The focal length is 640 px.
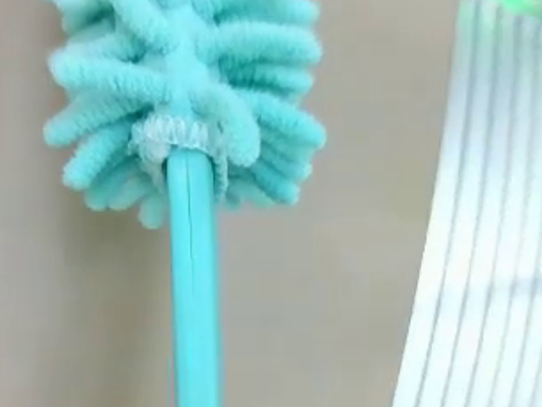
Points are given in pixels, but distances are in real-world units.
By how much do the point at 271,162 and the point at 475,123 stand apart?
597 mm

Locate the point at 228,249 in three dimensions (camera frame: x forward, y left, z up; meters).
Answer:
(0.446, 0.029, -0.032)

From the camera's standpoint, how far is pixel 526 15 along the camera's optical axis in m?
0.736

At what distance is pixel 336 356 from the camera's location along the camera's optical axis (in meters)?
0.457

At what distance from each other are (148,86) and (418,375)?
56.9 centimetres

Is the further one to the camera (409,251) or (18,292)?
(409,251)

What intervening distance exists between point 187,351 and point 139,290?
31.3cm

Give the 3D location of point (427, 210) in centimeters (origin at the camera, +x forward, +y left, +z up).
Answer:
(49.6, -12.2, -0.4)

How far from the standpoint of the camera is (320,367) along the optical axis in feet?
1.483

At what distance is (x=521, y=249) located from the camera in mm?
683

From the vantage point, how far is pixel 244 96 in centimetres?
13.5

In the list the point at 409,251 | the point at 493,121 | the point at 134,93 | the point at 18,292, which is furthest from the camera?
the point at 493,121

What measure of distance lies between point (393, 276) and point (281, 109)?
36.1 centimetres

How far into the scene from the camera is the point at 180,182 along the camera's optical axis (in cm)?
12.3

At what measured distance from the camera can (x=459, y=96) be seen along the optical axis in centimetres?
69.1

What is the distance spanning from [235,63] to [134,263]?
312mm

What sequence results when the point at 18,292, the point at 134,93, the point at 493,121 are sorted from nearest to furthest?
the point at 134,93, the point at 18,292, the point at 493,121

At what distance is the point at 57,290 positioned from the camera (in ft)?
1.340

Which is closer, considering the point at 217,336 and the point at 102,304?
the point at 217,336

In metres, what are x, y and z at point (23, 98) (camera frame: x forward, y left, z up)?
(0.422, 0.169, 0.076)

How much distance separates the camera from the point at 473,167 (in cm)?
68.1

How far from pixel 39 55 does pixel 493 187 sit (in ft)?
1.593

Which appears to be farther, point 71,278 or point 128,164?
point 71,278
